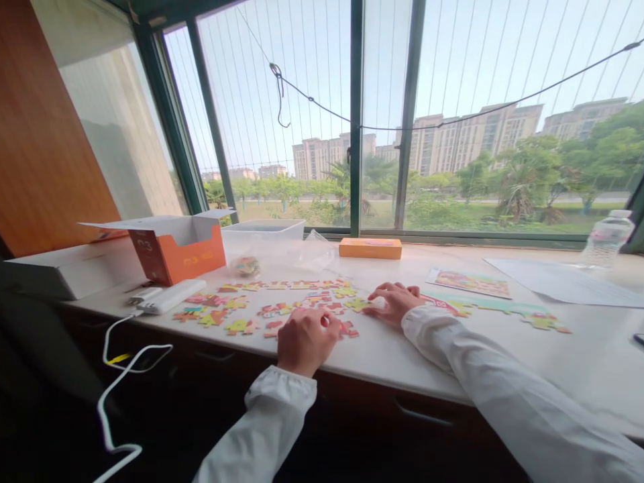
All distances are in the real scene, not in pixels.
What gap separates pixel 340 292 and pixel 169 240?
1.634 feet

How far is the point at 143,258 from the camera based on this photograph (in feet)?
2.016

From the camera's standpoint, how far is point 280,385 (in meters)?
0.280

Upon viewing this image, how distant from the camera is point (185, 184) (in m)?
1.137

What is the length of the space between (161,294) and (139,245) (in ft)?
0.666

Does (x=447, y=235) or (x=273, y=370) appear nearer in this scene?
(x=273, y=370)

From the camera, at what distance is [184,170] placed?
3.631 ft

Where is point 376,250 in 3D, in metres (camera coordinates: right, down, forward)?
(0.198, 0.044, 0.775)

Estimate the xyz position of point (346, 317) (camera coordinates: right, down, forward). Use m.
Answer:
(0.051, 0.208, 0.446)

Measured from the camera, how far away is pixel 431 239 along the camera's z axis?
3.148 feet

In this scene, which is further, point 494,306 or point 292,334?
point 494,306

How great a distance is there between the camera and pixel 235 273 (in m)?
0.691

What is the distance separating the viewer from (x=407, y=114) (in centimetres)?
79.4

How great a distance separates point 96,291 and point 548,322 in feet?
3.607

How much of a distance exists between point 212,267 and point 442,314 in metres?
0.695

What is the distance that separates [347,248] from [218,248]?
465mm

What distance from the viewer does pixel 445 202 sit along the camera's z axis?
5411 mm

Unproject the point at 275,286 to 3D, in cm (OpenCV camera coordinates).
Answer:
(-13.0, 16.7, 59.4)

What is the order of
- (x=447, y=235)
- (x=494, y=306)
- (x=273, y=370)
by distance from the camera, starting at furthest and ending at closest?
(x=447, y=235) → (x=494, y=306) → (x=273, y=370)

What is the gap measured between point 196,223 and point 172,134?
749 millimetres

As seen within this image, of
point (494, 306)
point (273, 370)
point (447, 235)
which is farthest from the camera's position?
point (447, 235)

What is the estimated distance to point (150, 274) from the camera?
63.9cm
